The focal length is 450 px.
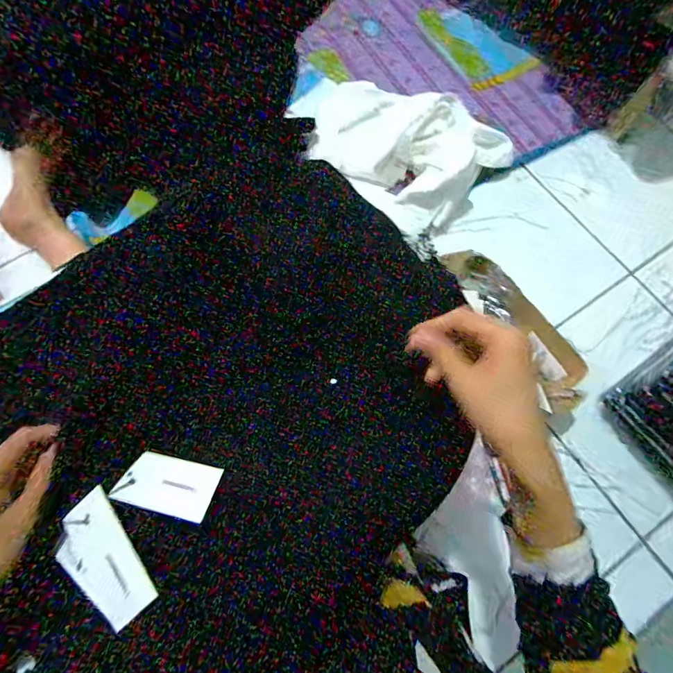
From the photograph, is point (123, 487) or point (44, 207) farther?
point (44, 207)

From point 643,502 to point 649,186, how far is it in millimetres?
578

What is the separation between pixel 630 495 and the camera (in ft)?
2.10

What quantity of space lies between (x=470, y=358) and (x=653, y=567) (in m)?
0.54

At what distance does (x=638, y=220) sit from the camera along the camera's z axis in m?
0.82

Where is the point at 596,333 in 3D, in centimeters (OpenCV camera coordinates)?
(42.5, -0.5, 73.5)

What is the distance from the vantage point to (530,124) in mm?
877

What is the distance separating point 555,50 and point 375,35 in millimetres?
376

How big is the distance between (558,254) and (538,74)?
41.3 cm

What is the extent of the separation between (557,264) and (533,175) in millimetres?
184

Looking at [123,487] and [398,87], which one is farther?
[398,87]

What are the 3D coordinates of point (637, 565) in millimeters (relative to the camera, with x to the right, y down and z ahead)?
(421, 320, 627)

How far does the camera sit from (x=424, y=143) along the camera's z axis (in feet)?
2.53

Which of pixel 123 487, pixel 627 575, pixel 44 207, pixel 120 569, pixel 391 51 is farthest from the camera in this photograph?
pixel 391 51

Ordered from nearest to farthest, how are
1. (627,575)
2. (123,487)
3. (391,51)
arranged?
1. (123,487)
2. (627,575)
3. (391,51)

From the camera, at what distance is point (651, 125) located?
2.779ft

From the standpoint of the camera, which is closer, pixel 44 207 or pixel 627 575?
pixel 627 575

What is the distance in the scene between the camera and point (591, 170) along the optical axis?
848 millimetres

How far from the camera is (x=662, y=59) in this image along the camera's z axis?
0.80 meters

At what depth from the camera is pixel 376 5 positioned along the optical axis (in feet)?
3.30

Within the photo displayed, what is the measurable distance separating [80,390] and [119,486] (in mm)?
90

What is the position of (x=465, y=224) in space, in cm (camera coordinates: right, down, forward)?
(23.1, -20.0, 80.0)

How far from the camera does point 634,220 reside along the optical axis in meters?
0.82
